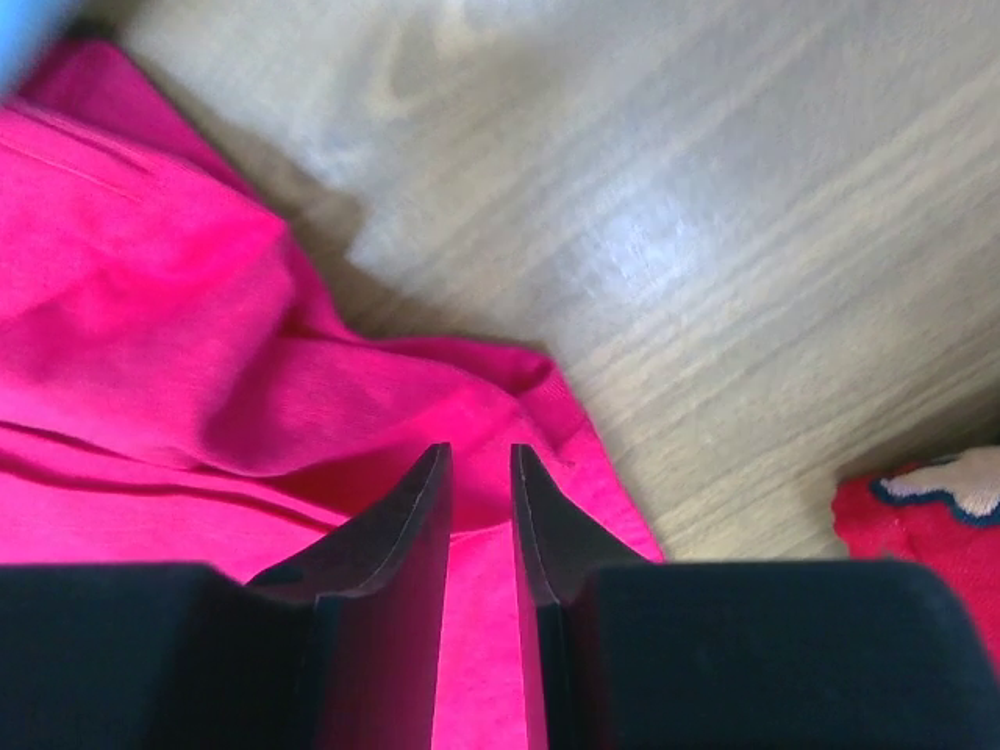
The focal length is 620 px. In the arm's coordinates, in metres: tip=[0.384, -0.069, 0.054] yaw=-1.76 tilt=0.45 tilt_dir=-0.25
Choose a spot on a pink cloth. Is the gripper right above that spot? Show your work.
Pink cloth: at (196, 413)
Spot straight below the gripper: (479, 401)
Error right in the picture ≈ -0.066 m
Error up in the picture ≈ 0.014 m
Picture right, in the arm's axes = (cos(yaw), sin(yaw)) = (cos(-1.76), sin(-1.76)) = (-0.188, -0.982)
Picture up, in the arm's axes = (-sin(yaw), cos(yaw)) = (0.982, -0.188)
Move = error right × picture right + error up × picture up = -0.066 × (-0.188, -0.982) + 0.014 × (0.982, -0.188) = (0.026, 0.062) m
New position = tip + move = (0.384, -0.069) + (0.026, 0.062) = (0.410, -0.007) m
Distance to move = √(0.026² + 0.062²) = 0.067 m
Lined up (within 0.02 m)? 0.067 ≥ 0.02, so no
